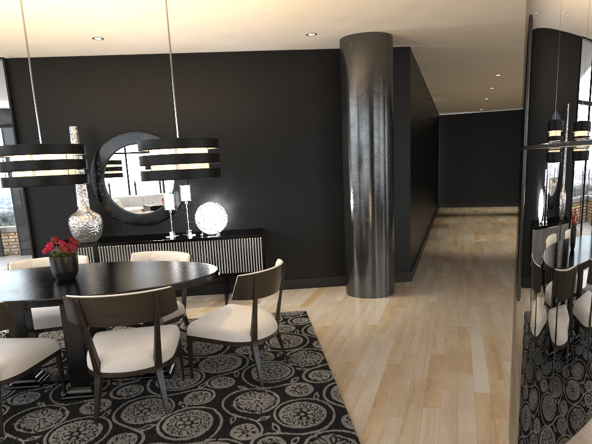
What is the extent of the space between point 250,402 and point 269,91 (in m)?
3.81

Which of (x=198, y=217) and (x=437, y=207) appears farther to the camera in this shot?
(x=437, y=207)

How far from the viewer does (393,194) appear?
5623 mm

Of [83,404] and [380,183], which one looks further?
[380,183]

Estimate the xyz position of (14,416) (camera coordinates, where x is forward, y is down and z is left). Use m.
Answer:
(3.09, 1.21, 1.76)

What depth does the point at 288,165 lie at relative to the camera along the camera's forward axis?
6.03 meters

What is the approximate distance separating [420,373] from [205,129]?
12.1 feet

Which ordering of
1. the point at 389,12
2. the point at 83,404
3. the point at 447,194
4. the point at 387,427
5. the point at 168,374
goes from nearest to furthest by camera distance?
the point at 387,427 < the point at 83,404 < the point at 168,374 < the point at 389,12 < the point at 447,194

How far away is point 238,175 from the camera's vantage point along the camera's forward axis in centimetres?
599

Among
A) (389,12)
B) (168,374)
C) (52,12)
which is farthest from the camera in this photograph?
(389,12)

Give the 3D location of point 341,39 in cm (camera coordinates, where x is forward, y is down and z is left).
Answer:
(547, -187, -47)

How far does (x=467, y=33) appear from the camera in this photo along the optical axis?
5.53 m

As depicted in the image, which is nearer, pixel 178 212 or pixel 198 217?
pixel 198 217

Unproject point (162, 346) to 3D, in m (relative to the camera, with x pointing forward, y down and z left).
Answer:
(3.12, 0.77, 0.83)

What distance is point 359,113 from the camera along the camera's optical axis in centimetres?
538

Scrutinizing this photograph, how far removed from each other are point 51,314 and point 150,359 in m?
1.33

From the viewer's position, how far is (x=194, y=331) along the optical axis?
349cm

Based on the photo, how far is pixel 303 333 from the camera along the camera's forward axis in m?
4.43

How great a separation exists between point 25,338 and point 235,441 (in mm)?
1615

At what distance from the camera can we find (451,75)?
27.0ft

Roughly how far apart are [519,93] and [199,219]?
8.43 m

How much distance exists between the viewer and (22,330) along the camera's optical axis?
3.52m

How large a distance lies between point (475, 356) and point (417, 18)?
3080 millimetres
